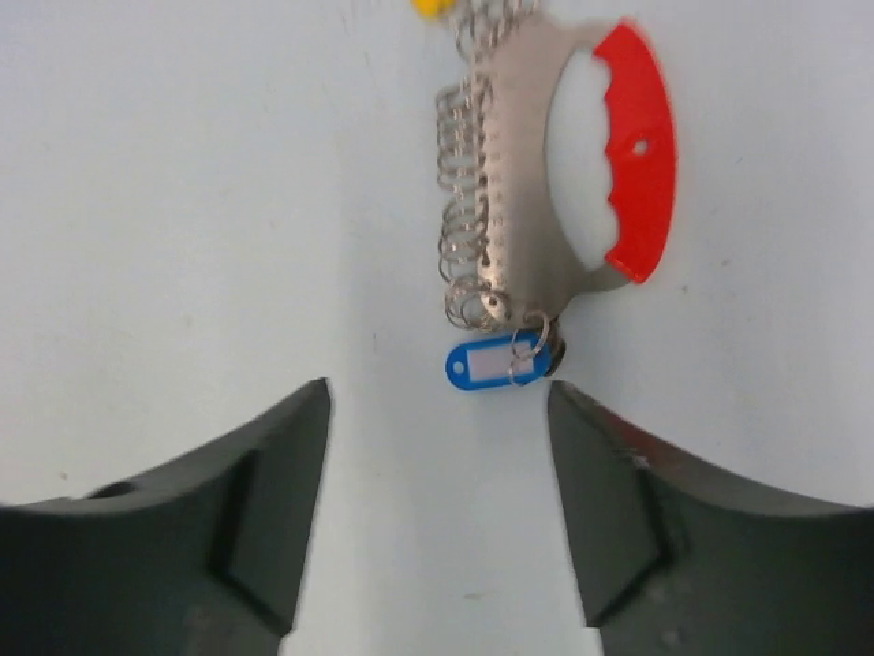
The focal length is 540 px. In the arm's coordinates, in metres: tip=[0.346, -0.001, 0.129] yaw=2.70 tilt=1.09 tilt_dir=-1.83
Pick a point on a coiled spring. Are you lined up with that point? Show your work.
Coiled spring: at (454, 116)
Spot straight below the gripper: (524, 403)
Offset right in the image ~ -0.031 m
Offset up in the image ~ 0.152 m
Image right, in the arm's axes = (cos(yaw), sin(yaw)) = (cos(2.70), sin(2.70)) = (-0.904, 0.427)
Image up, in the arm's axes = (-sin(yaw), cos(yaw)) = (-0.427, -0.904)
Move = offset right * image right + offset up * image up = -0.031 * (-0.904, 0.427) + 0.152 * (-0.427, -0.904) = (-0.037, -0.151) m
New position = tip + move = (0.346, -0.001) + (-0.037, -0.151) = (0.309, -0.152) m
Distance to move = sqrt((-0.037)**2 + (-0.151)**2) = 0.155 m
Lined up (within 0.02 m)? 0.155 >= 0.02, so no
